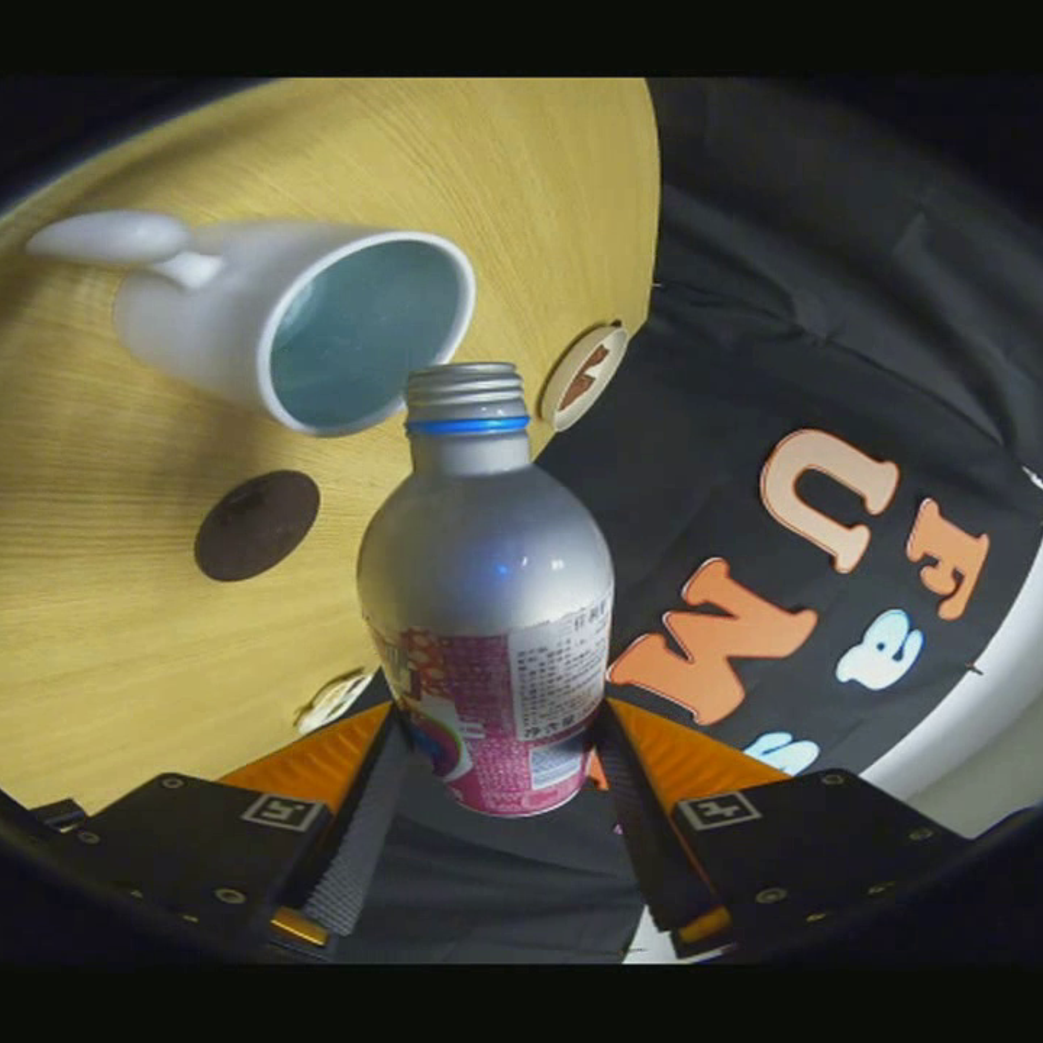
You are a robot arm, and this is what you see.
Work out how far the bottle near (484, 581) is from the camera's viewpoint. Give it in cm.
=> approximately 9.8cm
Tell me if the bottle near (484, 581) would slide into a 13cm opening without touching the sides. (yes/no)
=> yes
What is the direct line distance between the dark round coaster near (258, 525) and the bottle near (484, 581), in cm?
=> approximately 24.4cm
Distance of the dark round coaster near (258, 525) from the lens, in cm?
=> approximately 28.6cm
